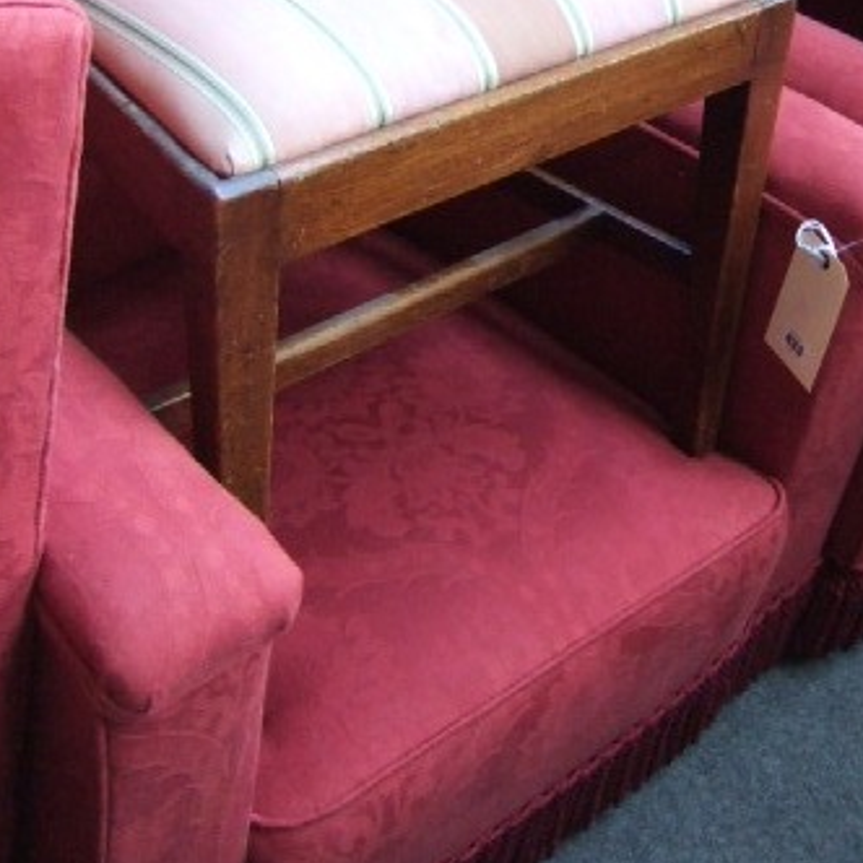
> Which sits further from the lens, the paper auction tag or the spot at <183, 87>?
the paper auction tag
> If you stretched a string from the wooden chair leg at <729, 230> straight to the spot at <476, 393>, how long would it be? [metres] No need to be exact.
0.3 m
> What's the camera's distance to the wooden chair leg at <729, 230>? [metres] No need to be exact.
1.9 m
> What is the direct line distance between the paper auction tag at <809, 302> and the spot at <734, 79>? [metres] No need to be exact.
0.2 m
> When you look at this picture and think about how far things are from the camera, which would you say is nearer, the spot at <279, 58> or the spot at <476, 393>?
the spot at <279, 58>
